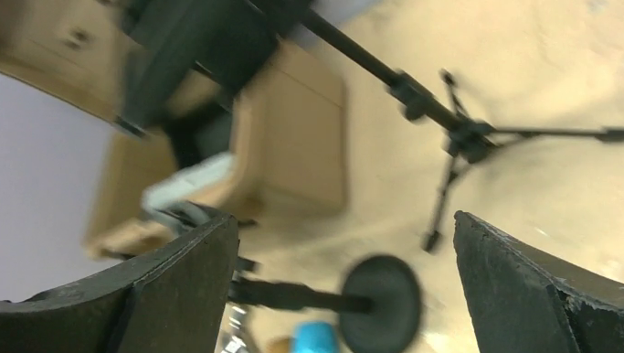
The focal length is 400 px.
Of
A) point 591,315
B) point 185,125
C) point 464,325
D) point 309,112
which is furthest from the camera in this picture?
point 185,125

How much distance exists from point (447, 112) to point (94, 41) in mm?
531

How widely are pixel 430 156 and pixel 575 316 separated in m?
0.371

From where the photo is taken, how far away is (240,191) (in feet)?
1.248

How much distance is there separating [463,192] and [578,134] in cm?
11.4

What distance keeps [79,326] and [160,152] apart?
0.756 metres

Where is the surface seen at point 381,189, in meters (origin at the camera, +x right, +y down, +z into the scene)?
(0.083, 0.016, 0.464)

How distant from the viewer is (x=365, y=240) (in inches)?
18.12

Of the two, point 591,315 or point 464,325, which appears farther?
point 464,325

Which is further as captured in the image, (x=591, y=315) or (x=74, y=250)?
(x=74, y=250)

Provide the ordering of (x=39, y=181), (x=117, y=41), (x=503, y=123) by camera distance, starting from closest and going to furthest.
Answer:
(x=503, y=123), (x=117, y=41), (x=39, y=181)

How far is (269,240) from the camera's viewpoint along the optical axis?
1.963 feet

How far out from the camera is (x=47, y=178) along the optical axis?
744 millimetres

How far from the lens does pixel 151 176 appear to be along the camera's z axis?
75.4 cm

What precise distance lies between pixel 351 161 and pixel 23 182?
1.905 feet

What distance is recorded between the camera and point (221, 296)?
126 millimetres

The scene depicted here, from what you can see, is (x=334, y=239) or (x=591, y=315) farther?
(x=334, y=239)

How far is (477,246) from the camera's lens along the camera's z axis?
11.6 centimetres

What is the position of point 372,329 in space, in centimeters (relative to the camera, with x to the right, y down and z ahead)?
(6.2, 15.5, 39.9)

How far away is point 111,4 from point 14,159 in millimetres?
367

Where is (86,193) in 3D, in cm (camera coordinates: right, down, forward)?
(-42.2, 3.2, 78.1)

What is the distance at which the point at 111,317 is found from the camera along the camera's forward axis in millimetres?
73

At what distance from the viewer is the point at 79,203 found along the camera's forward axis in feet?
2.524
